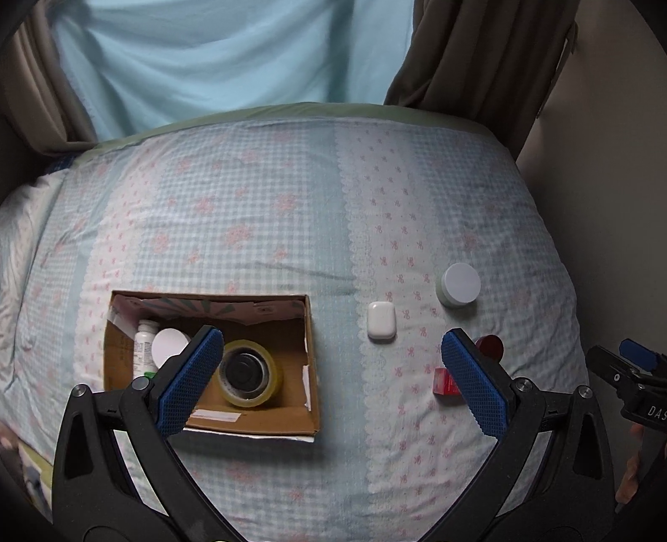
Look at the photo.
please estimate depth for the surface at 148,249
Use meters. 0.411
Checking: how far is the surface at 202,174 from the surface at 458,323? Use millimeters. 578
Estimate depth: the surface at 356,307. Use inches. 15.4
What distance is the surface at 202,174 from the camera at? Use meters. 0.483
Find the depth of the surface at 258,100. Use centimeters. 72.6
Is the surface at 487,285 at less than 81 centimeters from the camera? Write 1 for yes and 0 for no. 1
